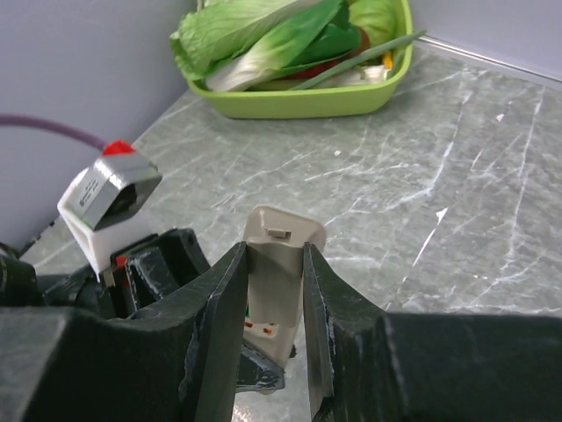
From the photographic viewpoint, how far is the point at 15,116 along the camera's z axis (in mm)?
486

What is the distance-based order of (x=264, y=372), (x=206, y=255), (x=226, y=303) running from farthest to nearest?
(x=206, y=255), (x=264, y=372), (x=226, y=303)

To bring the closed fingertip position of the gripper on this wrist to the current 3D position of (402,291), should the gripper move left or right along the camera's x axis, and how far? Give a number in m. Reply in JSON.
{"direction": "right", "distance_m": 0.148}

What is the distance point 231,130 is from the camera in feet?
1.961

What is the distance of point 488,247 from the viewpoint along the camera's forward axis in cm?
43.6

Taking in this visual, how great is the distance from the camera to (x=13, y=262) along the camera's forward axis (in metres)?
0.221

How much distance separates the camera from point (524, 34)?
0.534 meters

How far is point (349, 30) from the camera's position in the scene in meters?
0.462

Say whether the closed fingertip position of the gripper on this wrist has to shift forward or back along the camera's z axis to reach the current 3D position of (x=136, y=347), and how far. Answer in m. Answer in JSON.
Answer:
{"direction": "back", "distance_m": 0.104}

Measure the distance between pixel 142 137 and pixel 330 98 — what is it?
0.350 meters

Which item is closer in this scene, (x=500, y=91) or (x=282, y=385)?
(x=282, y=385)

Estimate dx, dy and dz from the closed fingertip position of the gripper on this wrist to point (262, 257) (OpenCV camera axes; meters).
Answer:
(-0.006, 0.003, 0.004)

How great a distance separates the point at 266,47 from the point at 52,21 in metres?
0.295

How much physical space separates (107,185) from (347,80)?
15.94 inches

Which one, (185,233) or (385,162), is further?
(385,162)

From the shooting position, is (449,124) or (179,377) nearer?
(179,377)

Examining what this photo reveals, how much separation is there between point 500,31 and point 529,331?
2.236ft

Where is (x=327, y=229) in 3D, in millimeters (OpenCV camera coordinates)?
(55, 28, 484)

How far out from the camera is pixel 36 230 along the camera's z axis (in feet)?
1.922

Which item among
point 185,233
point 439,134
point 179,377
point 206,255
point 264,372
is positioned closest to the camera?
point 179,377

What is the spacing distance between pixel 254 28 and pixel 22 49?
0.312m

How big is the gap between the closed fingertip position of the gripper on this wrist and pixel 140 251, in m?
0.108

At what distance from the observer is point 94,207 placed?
0.637 feet

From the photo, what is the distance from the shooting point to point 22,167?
1.719 ft

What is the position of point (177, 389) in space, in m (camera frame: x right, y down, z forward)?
(-0.019, 0.032, 0.061)

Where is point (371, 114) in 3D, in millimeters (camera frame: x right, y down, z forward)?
(138, -154, 564)

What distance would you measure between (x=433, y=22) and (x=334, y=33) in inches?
10.86
